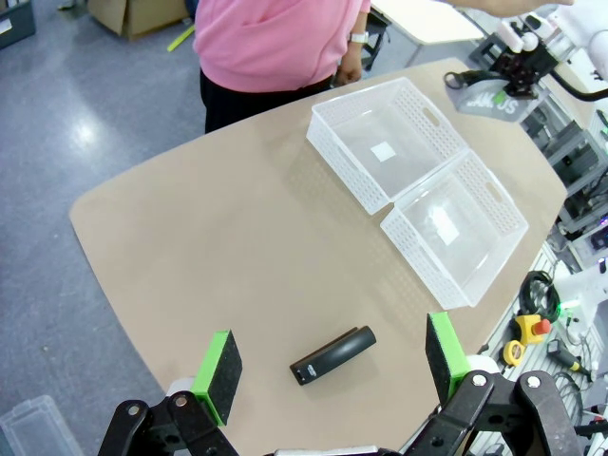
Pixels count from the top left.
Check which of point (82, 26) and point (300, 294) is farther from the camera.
Probably point (82, 26).
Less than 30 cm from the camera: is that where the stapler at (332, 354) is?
no
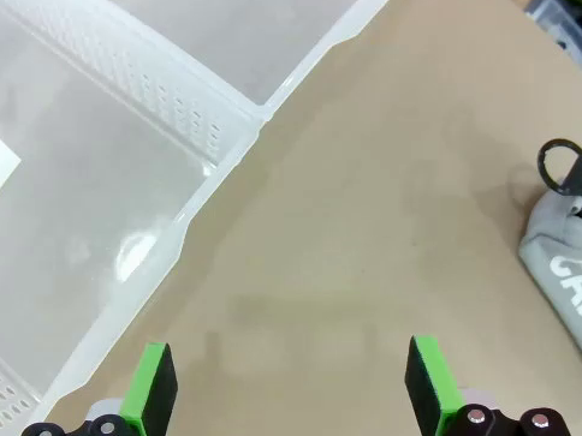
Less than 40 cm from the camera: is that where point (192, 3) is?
yes
